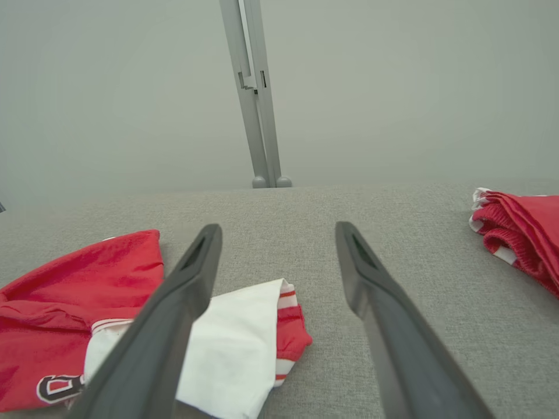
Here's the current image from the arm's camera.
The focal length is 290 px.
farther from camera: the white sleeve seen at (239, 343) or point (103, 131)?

I'd go with point (103, 131).

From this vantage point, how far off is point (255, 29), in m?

0.581 m.

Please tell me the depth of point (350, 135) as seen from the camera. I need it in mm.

676 mm or so.

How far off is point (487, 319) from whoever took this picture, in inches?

9.1 in or so.

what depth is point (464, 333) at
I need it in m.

It's roughly 0.223 m from the lens.

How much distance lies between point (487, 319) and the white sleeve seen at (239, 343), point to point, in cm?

Approximately 19.6 cm.

